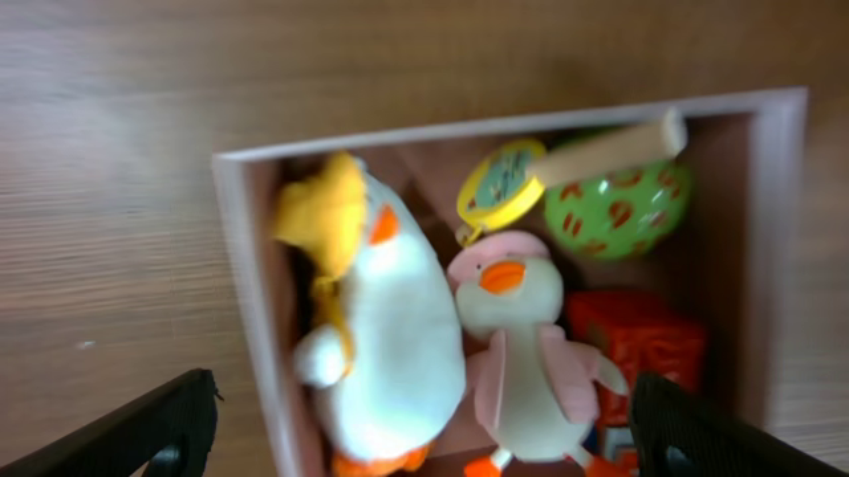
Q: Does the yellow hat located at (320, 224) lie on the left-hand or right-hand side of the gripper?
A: Confirmed: left.
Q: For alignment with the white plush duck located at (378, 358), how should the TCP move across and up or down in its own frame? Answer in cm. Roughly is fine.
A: It's 2 centimeters left and 5 centimeters down.
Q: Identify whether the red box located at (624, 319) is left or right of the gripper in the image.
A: Should be right.
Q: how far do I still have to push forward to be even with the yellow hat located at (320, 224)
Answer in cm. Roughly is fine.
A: It's 9 centimeters.
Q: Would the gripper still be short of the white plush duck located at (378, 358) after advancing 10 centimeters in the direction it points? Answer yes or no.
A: No.
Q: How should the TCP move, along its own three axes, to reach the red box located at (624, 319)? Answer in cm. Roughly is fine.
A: Move 9 centimeters right, 4 centimeters down and 9 centimeters forward.
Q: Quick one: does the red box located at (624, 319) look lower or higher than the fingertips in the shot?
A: In the shot, the red box located at (624, 319) appears higher than the fingertips.
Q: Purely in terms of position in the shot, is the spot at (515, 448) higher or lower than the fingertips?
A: In the shot, the spot at (515, 448) appears lower than the fingertips.
